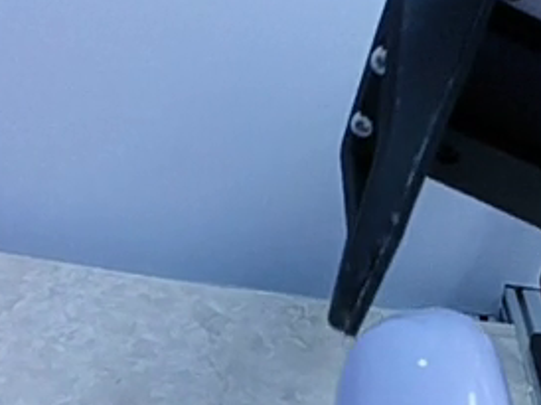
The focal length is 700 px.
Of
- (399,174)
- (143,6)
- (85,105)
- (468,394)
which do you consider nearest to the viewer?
(468,394)

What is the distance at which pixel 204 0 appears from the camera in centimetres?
70.2

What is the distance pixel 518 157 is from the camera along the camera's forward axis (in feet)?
0.564

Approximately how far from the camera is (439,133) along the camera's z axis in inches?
5.27

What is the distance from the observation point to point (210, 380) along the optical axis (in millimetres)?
552

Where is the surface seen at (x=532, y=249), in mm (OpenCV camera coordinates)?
(278, 50, 706)

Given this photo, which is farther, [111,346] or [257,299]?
[257,299]

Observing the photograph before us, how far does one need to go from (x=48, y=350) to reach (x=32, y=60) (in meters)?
0.348

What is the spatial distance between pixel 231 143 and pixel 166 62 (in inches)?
4.38

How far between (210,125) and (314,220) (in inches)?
5.94

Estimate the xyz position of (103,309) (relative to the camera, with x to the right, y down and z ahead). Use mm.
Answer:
(-161, 99, 651)

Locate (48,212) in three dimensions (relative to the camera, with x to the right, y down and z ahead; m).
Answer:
(-0.268, 0.009, 0.815)

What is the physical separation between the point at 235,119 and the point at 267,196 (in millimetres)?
89

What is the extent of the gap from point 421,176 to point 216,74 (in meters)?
0.611

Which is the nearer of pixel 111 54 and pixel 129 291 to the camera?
pixel 129 291

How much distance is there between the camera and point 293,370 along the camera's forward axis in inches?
22.44

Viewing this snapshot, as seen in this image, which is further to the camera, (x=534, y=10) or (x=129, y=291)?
(x=129, y=291)

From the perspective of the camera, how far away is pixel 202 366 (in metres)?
0.567

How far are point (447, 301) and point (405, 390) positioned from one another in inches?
27.47

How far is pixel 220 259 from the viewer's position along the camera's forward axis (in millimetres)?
786

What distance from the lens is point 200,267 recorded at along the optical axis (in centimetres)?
79.4

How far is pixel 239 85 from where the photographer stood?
0.721 meters

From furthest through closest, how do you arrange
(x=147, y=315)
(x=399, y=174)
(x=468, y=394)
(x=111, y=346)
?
(x=147, y=315)
(x=111, y=346)
(x=399, y=174)
(x=468, y=394)
